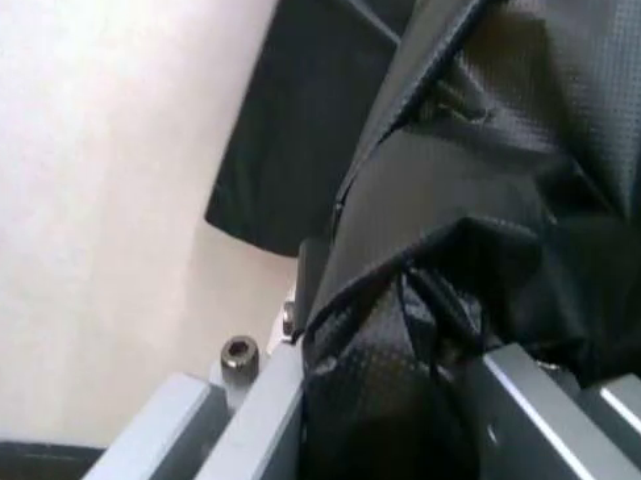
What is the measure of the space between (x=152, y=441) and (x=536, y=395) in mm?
64

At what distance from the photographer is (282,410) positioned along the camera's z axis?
0.074 metres

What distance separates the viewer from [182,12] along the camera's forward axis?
0.919ft

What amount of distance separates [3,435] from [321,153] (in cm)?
42.0

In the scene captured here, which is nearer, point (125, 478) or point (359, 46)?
point (125, 478)

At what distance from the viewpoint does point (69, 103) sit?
294 millimetres

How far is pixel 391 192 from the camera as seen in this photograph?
0.278 feet

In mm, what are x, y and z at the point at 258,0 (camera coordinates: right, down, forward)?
(-41, -122, 285)

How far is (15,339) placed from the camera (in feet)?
1.269

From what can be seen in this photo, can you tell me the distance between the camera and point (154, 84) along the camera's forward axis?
29.9cm

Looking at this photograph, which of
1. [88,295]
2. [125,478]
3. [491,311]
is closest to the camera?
[125,478]

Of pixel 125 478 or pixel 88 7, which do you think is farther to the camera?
pixel 88 7

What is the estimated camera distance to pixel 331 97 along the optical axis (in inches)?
10.60

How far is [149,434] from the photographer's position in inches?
2.77

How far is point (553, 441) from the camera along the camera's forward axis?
65 millimetres

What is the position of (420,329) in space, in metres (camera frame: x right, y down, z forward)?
(0.018, 0.012, 0.078)

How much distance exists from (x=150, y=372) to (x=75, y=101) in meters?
0.229

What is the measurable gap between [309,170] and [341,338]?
0.211 metres

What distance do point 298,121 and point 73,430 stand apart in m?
0.380

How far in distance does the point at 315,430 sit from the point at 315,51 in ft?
0.707

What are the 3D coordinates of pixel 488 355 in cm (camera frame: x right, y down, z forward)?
(3.2, 1.7, 8.2)

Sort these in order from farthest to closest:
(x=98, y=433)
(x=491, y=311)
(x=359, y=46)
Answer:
1. (x=98, y=433)
2. (x=359, y=46)
3. (x=491, y=311)
